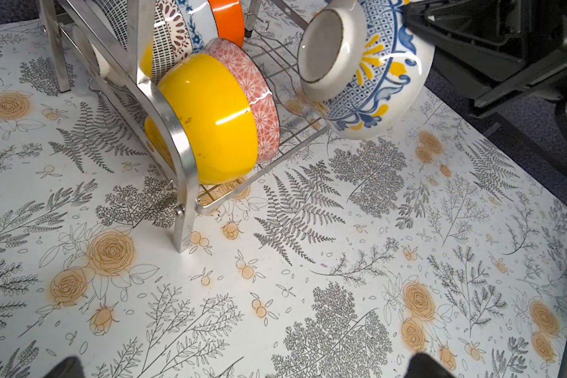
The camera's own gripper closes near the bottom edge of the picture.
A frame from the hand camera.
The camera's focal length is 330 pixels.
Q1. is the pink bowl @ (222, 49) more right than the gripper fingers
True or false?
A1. false

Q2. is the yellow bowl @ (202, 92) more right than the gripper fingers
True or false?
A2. false

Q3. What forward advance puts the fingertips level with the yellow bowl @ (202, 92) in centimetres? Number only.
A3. 19.2

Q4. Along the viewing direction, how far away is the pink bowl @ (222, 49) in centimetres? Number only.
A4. 27.4

